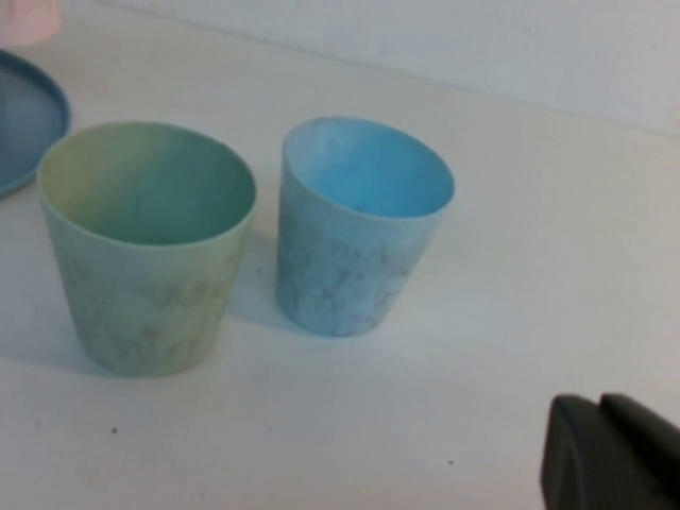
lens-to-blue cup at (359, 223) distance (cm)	25.8
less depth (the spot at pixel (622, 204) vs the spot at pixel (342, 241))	spot at pixel (342, 241)
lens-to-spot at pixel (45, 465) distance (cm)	24.5
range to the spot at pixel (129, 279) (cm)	22.5
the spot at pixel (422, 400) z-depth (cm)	31.2
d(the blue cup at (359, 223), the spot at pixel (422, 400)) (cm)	10.3
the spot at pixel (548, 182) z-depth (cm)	49.1
